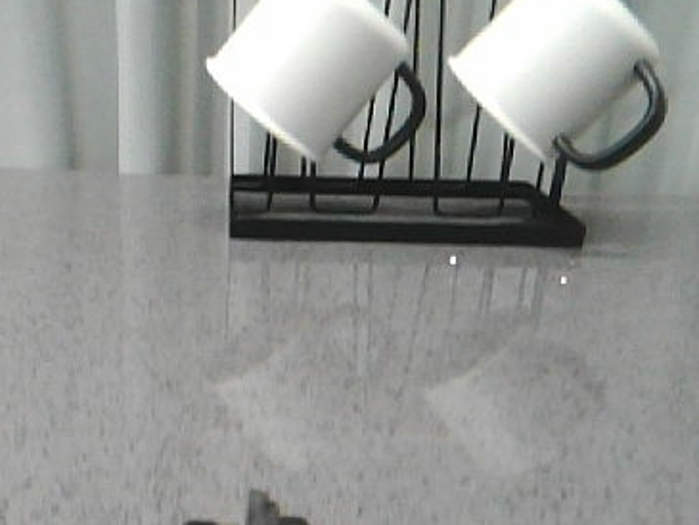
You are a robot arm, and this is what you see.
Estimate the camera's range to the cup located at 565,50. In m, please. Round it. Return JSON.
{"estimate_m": 0.52}
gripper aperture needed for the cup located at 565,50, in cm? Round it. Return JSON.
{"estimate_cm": 11}
